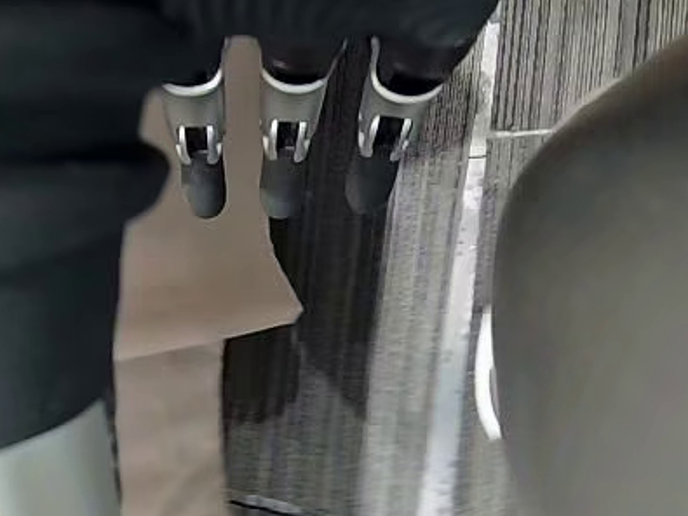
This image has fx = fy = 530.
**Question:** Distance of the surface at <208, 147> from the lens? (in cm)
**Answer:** Approximately 14.7 cm.

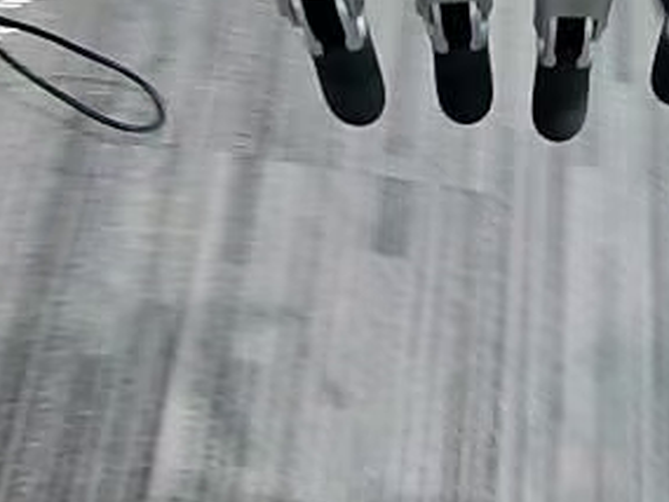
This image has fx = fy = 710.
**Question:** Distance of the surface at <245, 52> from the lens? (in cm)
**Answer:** Approximately 67.3 cm.

